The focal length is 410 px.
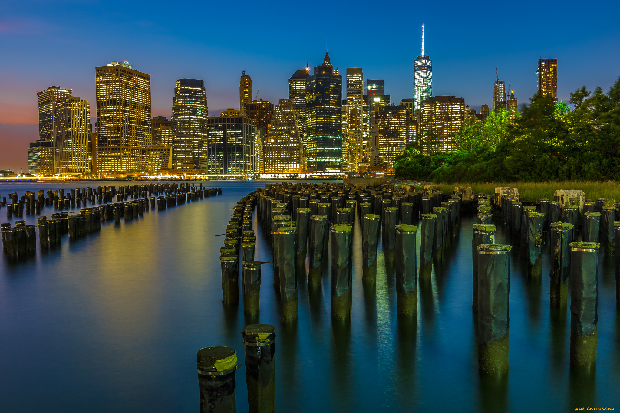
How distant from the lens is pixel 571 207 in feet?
39.7

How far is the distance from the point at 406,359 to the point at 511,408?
1.62 metres

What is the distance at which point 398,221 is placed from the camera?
1705cm

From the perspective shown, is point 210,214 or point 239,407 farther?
point 210,214

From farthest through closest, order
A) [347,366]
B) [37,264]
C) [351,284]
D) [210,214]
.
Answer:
[210,214] > [37,264] > [351,284] > [347,366]

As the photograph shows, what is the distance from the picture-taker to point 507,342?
17.7ft

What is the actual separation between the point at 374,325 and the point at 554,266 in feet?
12.2

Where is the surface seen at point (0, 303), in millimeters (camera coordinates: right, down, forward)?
(-7020, 2192, 9281)

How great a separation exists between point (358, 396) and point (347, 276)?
2265mm

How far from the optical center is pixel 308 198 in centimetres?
2017

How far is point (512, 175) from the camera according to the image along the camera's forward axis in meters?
33.4

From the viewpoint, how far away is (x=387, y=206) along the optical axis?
1581cm

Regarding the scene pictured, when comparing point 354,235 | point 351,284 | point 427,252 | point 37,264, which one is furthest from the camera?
point 354,235

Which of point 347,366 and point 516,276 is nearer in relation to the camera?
point 347,366

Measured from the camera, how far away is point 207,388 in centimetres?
380

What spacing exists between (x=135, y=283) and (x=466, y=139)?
6256 cm

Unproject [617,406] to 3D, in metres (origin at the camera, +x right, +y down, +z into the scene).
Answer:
(3.71, 2.42, 4.93)

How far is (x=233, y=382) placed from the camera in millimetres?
3943

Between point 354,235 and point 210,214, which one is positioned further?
point 210,214

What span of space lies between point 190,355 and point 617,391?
5984 mm

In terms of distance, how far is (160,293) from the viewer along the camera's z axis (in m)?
10.1

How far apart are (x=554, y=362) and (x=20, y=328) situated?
9.23 meters

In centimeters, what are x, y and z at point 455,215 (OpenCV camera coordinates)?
(620, 40, 1745)
